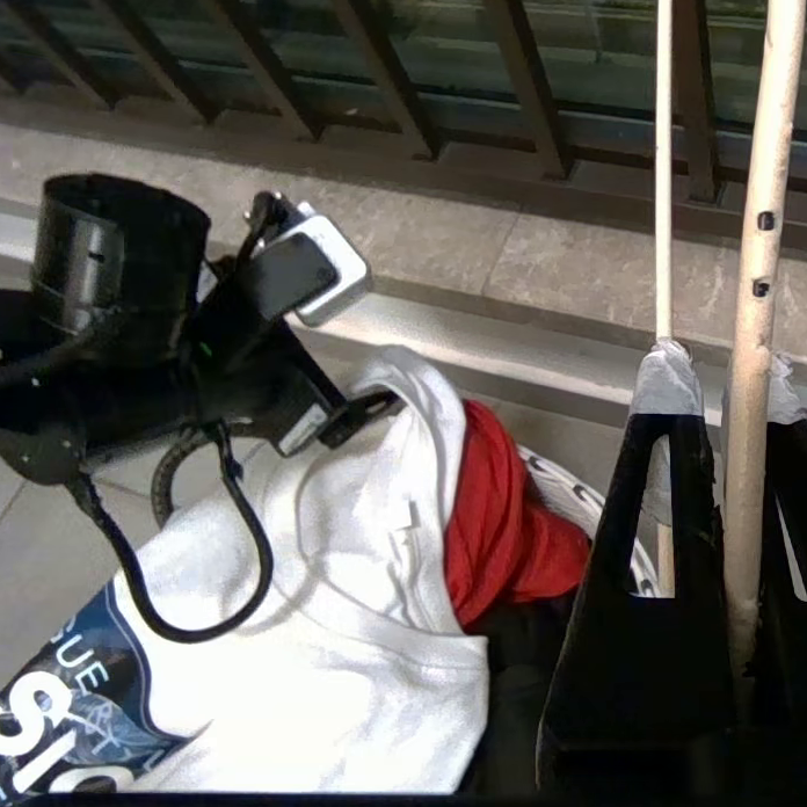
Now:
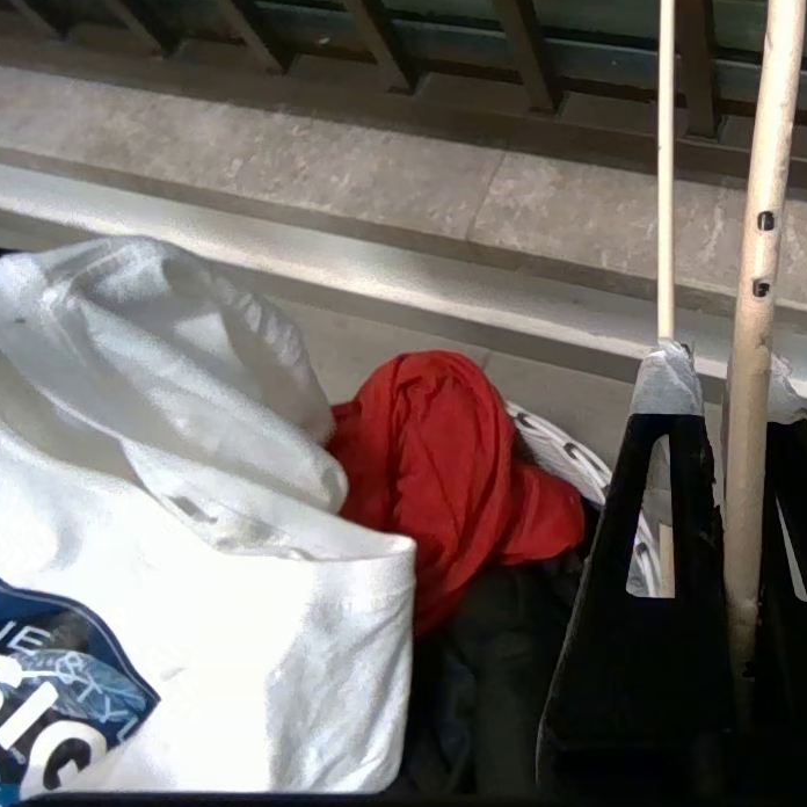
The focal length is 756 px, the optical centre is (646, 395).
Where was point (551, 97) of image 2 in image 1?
[562, 164]
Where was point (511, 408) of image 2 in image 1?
[523, 452]
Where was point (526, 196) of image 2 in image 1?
[539, 255]
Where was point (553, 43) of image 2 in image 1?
[565, 115]
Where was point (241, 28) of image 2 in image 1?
[279, 101]
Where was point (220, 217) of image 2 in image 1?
hidden
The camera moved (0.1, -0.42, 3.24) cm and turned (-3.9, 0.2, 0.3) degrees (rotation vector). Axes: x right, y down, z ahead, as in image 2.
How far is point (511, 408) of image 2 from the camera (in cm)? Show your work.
Match in image 1: (523, 452)
Lens distortion: small
With the camera's turn undone = (523, 452) rotated by (3.9, -0.2, -0.3) degrees = (521, 401)
Parallax in x = 521 - 511 = 10 px
Pixels from centre = 521 - 646 = -125 px
Depth = (focal length · move right - pixels from centre · move ahead) / parallax = (756 · 0.1 - (-125) · 3.24) / 10 = (75.6 - (-405)) / 10 = 480.6 / 10 = 48.1 cm
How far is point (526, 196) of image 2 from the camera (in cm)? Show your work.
Match in image 1: (539, 255)
Lens distortion: small
With the camera's turn undone = (539, 255) rotated by (3.9, -0.2, -0.3) degrees = (534, 202)
Parallax in x = 534 - 526 = 8 px, too small to triangulate
Estimated depth ≈ 62.3 cm
